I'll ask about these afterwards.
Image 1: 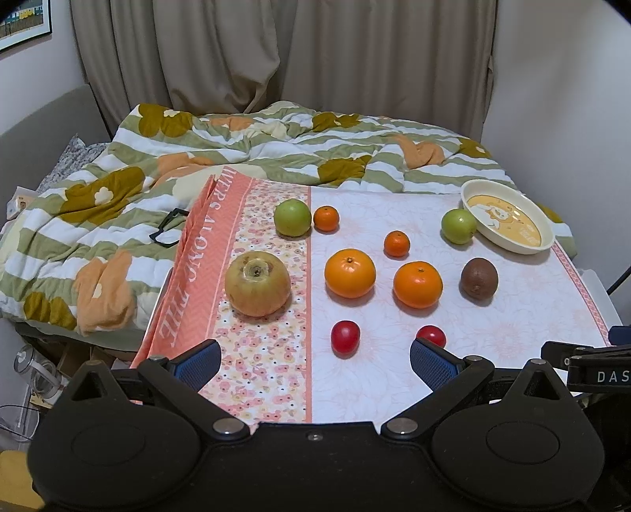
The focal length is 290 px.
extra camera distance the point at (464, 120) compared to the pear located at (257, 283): 41.5 inches
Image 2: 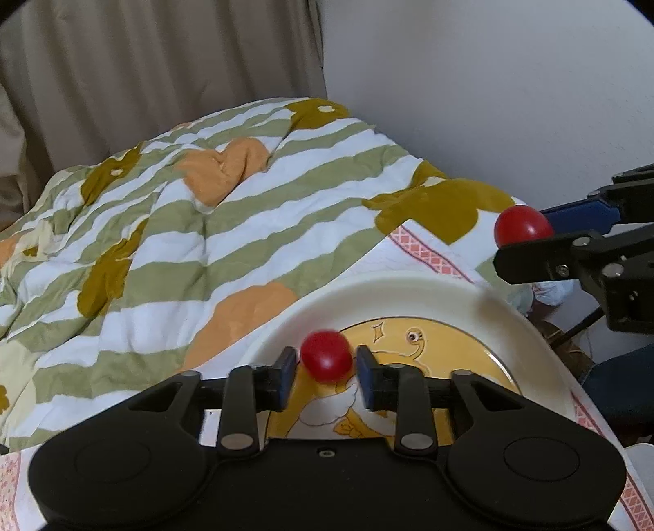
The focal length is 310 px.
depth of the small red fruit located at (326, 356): 6.0 inches
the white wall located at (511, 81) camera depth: 17.4 inches
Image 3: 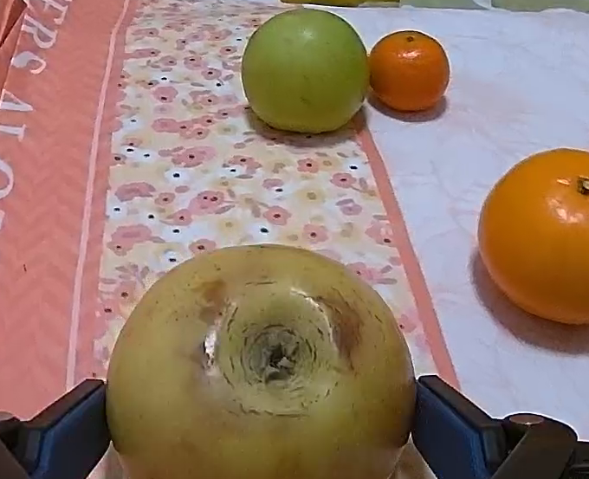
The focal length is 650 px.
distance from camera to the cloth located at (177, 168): 9.9 inches
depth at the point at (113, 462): 6.5 inches
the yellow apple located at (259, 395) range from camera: 4.6 inches
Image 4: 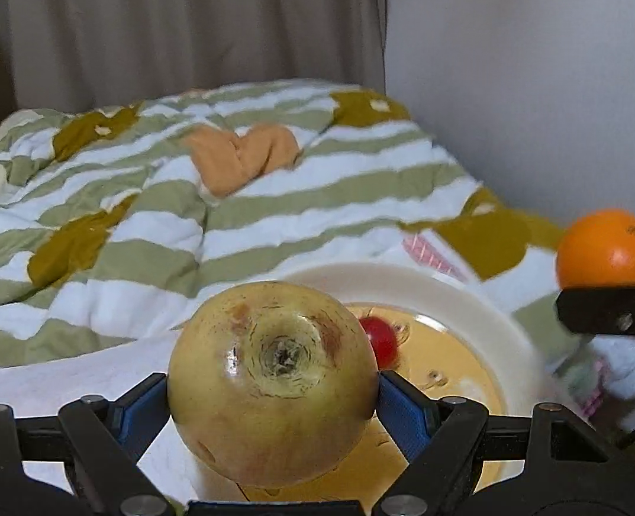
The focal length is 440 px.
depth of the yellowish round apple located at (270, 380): 4.5 inches
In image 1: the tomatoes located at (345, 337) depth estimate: 11.3 inches
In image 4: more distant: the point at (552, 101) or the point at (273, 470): the point at (552, 101)
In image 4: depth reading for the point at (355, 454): 8.5 inches
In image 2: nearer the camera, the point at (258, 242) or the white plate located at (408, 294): the white plate located at (408, 294)
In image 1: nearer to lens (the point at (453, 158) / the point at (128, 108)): the point at (453, 158)
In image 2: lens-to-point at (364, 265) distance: 10.0 inches
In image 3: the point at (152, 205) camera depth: 9.3 inches
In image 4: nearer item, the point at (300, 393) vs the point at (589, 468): the point at (589, 468)
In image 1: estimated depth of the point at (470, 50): 40.5 inches
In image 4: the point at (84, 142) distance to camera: 35.2 inches
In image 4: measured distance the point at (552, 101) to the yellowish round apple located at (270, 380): 31.9 inches
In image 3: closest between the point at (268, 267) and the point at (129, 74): the point at (268, 267)
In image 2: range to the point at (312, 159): 24.8 inches
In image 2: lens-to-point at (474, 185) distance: 16.5 inches
